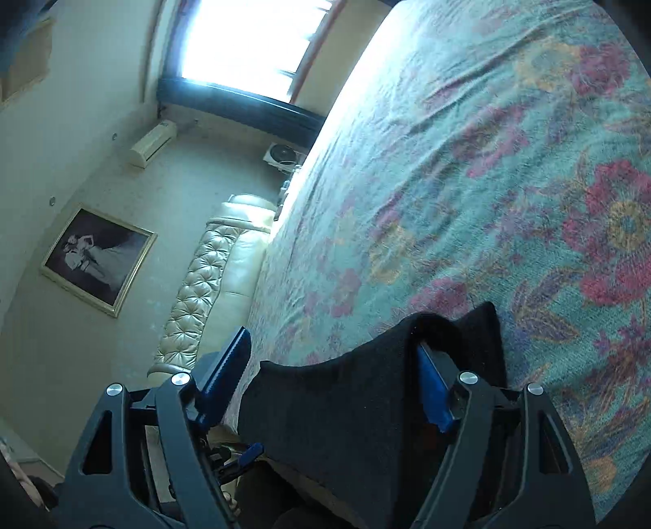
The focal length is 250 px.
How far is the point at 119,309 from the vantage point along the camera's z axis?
1.548 m

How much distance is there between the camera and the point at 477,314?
12.7 centimetres

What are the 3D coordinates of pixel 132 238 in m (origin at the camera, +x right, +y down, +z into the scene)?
(-1.908, -0.247, 1.882)

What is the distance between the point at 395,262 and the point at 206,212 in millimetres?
2600

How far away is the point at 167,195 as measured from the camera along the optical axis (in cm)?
228.0

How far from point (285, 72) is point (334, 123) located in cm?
249.6

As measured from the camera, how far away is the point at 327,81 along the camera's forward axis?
2.502m

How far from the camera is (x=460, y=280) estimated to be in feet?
0.518

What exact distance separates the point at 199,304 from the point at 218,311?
0.164 m

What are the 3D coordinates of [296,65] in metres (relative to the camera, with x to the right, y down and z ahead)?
(-0.396, -2.515, 2.437)

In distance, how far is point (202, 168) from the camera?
2673 mm

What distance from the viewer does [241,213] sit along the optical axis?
84.83 inches

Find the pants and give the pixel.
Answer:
(346, 411)

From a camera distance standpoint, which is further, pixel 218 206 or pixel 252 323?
pixel 218 206

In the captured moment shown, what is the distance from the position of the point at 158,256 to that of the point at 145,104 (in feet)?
8.039

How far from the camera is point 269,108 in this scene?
269.4cm

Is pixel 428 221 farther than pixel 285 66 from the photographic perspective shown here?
No

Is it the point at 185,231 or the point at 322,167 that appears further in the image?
the point at 185,231
